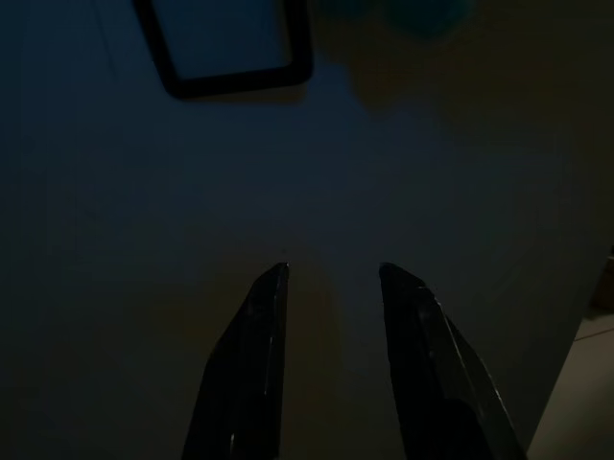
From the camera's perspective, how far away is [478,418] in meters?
0.063

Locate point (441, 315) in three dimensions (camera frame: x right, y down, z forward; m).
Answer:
(0.027, 0.018, 0.081)

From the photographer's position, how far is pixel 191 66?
147 mm

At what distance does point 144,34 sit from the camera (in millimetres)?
139

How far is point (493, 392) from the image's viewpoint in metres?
0.068

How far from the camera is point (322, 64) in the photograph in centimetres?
15.1

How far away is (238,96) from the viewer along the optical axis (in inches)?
6.13

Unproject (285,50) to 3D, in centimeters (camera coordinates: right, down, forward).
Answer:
(-1.0, -6.9, 14.7)

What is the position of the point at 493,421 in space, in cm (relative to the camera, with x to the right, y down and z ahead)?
(3.0, 3.1, 6.3)

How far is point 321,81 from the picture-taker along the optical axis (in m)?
0.156

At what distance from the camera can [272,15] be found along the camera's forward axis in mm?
140

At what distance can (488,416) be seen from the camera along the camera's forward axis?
6.3cm
